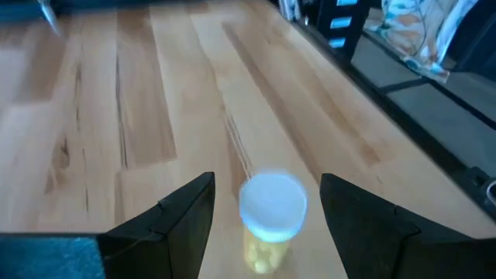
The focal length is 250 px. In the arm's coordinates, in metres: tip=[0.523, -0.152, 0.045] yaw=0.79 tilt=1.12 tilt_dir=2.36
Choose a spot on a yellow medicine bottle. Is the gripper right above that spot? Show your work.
Yellow medicine bottle: at (270, 213)
Where the gripper would land: (272, 185)
Offset right in the image ≈ -0.001 m
Offset up in the image ≈ -0.016 m
Image right, in the arm's axes = (cos(yaw), sin(yaw)) = (cos(0.79), sin(0.79)) = (0.704, 0.710)
Image up, in the arm's axes = (-sin(yaw), cos(yaw)) = (-0.710, 0.704)
Move = offset right × image right + offset up × image up = -0.001 × (0.704, 0.710) + (-0.016) × (-0.710, 0.704) = (0.011, -0.012) m
Goal = tip + move = (0.523, -0.152) + (0.011, -0.012) = (0.534, -0.164) m
Length of the move = √(0.011² + (-0.012)²) = 0.016 m
Lined up (within 0.02 m)? 0.016 < 0.02, so yes
